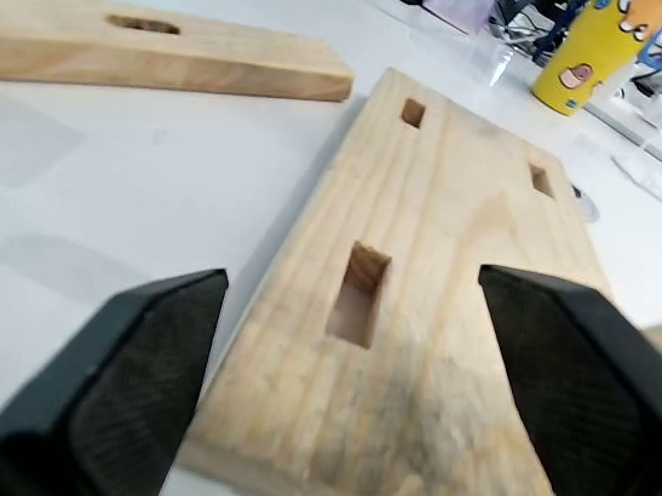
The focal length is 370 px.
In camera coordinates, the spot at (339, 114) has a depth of 23.5 centimetres.
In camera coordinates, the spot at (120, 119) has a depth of 15.6 centimetres.
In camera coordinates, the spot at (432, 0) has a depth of 58.1 centimetres.
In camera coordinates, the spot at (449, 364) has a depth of 10.1 centimetres.
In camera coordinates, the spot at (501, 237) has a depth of 15.6 centimetres.
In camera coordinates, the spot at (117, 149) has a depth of 14.4 centimetres.
